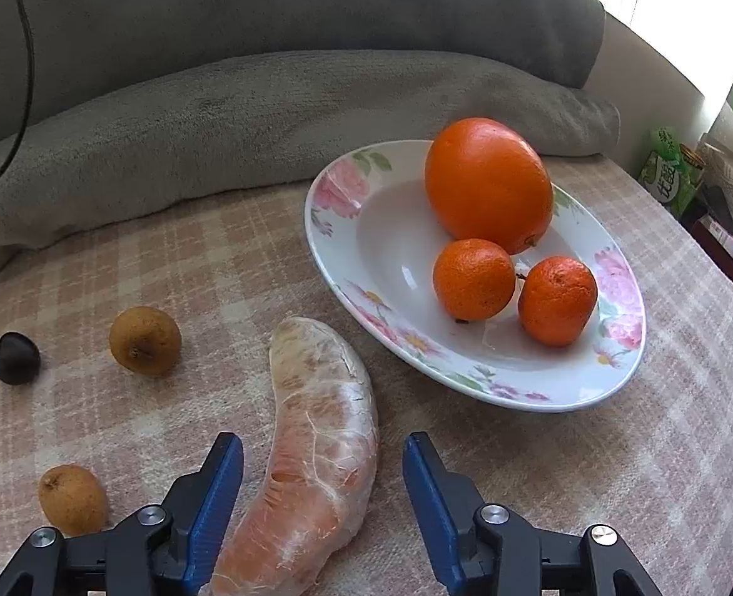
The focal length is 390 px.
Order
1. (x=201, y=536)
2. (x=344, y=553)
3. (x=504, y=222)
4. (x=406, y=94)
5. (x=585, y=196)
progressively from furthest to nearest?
1. (x=585, y=196)
2. (x=406, y=94)
3. (x=504, y=222)
4. (x=344, y=553)
5. (x=201, y=536)

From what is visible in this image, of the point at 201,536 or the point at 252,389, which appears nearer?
the point at 201,536

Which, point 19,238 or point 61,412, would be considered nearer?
point 61,412

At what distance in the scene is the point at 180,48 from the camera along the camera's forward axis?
0.18 meters

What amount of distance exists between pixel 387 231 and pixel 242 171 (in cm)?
9.1

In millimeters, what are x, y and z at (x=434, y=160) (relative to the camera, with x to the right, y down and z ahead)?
(36, -70, 187)

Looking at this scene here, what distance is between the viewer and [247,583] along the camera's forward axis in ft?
0.27

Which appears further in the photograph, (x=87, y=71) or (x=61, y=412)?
(x=87, y=71)

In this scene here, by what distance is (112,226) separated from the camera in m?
0.19

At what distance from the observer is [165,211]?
20.4 cm

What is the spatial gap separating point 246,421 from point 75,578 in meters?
0.09

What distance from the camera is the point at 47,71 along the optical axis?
13.4 centimetres

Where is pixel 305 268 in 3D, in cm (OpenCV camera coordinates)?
(-3.0, -1.5, 18.7)

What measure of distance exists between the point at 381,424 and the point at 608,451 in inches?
4.34

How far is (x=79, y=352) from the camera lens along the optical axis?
13.6cm

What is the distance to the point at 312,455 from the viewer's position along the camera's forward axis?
0.360 ft

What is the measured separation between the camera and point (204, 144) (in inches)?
7.29

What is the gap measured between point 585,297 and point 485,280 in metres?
0.05

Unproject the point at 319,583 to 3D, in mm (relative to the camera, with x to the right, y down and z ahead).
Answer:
(-13, 91, 98)

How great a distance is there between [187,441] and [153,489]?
0.89 inches

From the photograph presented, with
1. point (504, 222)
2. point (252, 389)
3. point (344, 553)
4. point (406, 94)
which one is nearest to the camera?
point (344, 553)

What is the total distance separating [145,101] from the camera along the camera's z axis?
0.16 metres

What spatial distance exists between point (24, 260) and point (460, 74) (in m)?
0.33
